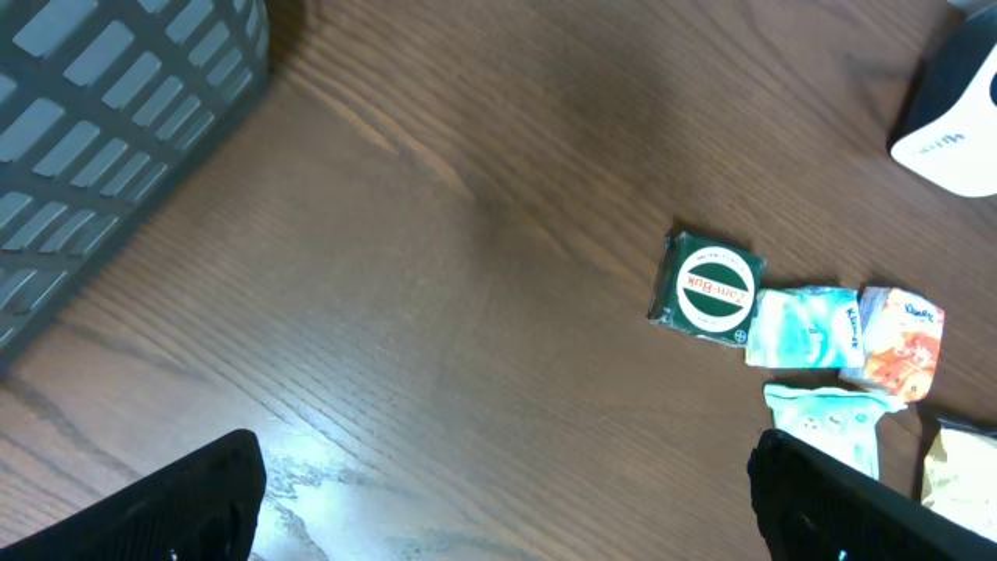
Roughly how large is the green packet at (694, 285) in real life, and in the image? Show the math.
Physical span: about 6.5 cm
Edge pixels: (658, 276), (755, 301)
Span in pixels = sqrt((755 - 658)^2 + (301 - 276)^2) = 100 px
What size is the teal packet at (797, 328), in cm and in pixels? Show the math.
Physical span: about 7.5 cm
Edge pixels: (751, 328), (860, 328)
Span in pixels = 860 - 751 = 109 px
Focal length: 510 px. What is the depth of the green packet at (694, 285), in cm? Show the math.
Distance = focal length * physical span / span in pixels = 510 * 6.5 / 100 = 33.1 cm
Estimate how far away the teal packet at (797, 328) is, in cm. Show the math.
Distance = focal length * physical span / span in pixels = 510 * 7.5 / 109 = 35.1 cm
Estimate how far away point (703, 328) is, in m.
0.33
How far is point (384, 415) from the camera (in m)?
0.32
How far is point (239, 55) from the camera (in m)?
0.25
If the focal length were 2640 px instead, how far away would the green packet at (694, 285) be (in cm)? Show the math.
Distance = focal length * physical span / span in pixels = 2640 * 6.5 / 100 = 171.6 cm
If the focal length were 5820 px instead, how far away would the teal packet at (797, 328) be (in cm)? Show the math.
Distance = focal length * physical span / span in pixels = 5820 * 7.5 / 109 = 400.5 cm
